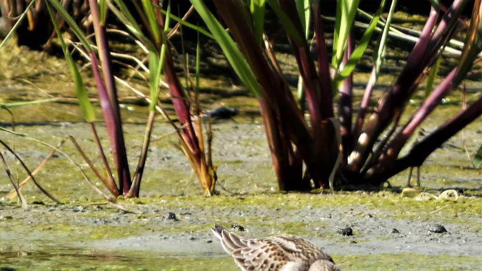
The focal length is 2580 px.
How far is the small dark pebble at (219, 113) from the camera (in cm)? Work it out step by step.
Edge pixels: (203, 113), (239, 112)
Real size ≈ 33.7 cm
Size in pixels = √((239 - 203)² + (113 - 112)²) = 36 px
Depth = focal length × real size / size in pixels = 2580 × 33.7 / 36 = 2415.2 cm
